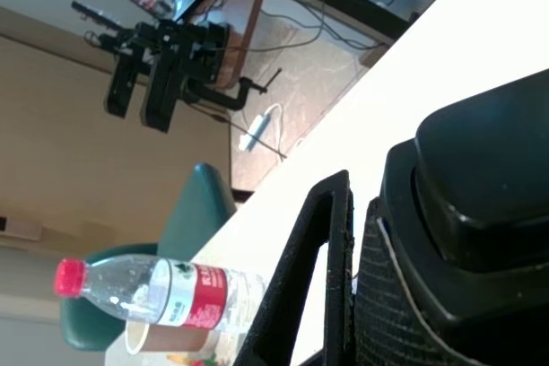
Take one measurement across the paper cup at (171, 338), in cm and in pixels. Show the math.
Real size ≈ 10.7 cm
Opposite edges: (125, 338), (215, 338)
Size in the image = 215 − 125 = 90 px
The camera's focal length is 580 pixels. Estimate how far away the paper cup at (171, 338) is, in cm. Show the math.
Distance = focal length × real size / size in the image = 580 × 10.7 / 90 = 69.0 cm
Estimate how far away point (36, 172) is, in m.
2.351
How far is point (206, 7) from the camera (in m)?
1.144
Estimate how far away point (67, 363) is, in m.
2.002
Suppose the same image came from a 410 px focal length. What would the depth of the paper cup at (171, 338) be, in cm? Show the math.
Distance = focal length × real size / size in the image = 410 × 10.7 / 90 = 48.7 cm
